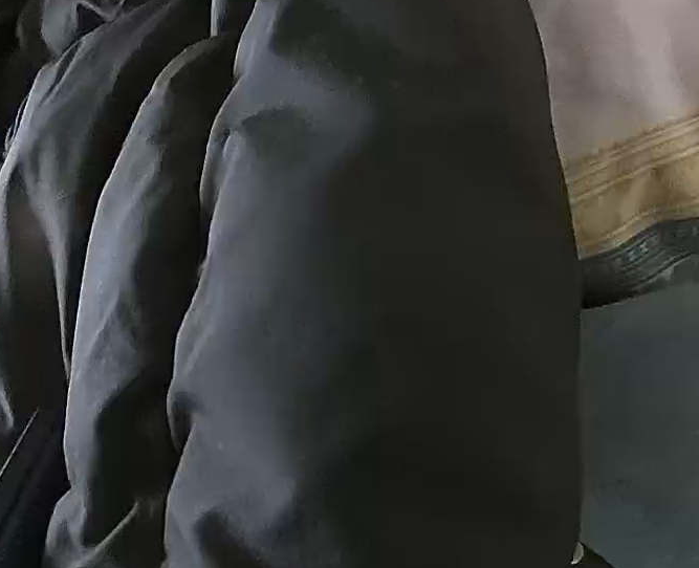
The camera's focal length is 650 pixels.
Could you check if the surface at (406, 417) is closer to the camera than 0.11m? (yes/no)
Yes.
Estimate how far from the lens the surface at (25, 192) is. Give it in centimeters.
About 13.0cm from the camera.
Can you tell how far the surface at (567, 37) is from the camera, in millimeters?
Maybe 128mm.
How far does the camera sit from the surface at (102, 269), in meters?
I'd estimate 0.095m.
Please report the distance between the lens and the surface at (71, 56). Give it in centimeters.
14.4cm, roughly.
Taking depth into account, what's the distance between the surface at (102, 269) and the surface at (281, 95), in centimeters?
roughly 3.9cm
